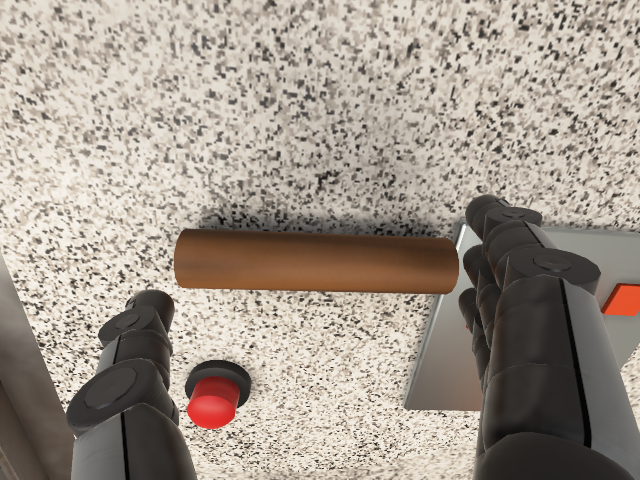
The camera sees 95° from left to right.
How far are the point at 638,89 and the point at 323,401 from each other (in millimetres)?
305

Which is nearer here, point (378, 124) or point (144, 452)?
point (144, 452)

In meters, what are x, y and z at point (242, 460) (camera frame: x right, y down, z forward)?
(-0.077, 0.220, 0.292)

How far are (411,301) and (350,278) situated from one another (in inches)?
3.06

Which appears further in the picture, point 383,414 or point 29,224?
point 383,414

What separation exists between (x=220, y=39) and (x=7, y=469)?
1.237 ft

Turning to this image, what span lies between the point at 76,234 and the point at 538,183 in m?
0.295

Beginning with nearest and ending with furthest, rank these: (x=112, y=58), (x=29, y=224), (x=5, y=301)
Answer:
(x=112, y=58) → (x=29, y=224) → (x=5, y=301)

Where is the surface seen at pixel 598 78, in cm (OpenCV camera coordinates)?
(15.4, -8.9, 16.2)

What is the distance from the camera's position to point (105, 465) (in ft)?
0.199

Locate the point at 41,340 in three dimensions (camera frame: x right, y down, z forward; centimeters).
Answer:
(-20.9, 7.5, 22.0)

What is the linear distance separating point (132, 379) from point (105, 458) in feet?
0.070

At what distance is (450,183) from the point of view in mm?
183

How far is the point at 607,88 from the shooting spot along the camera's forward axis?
0.539 feet

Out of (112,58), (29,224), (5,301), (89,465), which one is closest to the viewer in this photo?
(89,465)

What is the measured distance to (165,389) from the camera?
0.089 m

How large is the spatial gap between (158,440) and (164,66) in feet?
0.539

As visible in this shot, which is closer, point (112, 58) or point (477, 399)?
point (112, 58)

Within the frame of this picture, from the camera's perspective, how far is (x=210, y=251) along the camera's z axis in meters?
0.161

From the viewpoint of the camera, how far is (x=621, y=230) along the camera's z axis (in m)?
0.203

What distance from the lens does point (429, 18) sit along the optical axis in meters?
0.147

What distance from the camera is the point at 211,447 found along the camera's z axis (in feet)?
0.924

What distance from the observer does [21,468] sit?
10.18 inches
